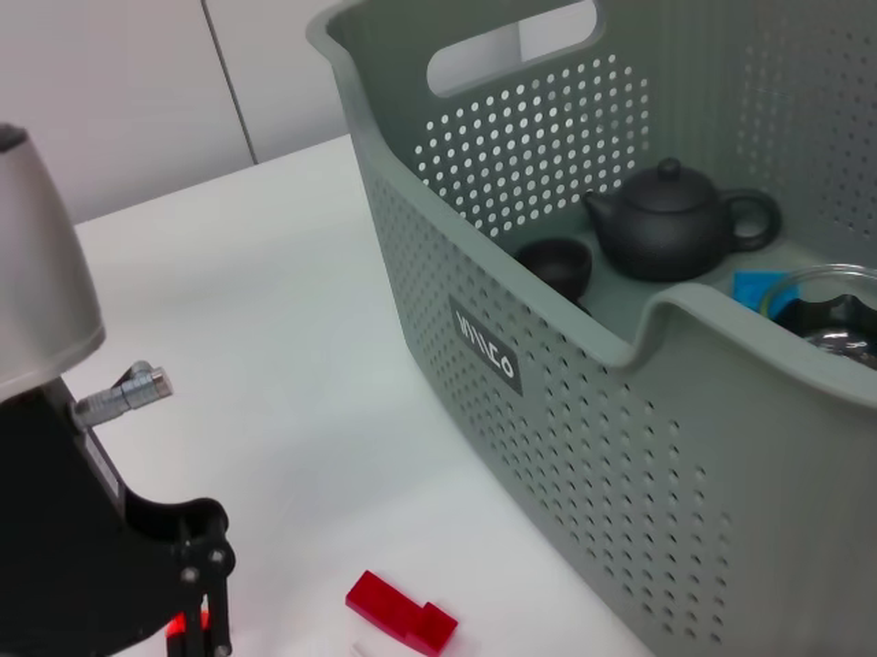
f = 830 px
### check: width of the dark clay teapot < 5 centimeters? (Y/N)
N

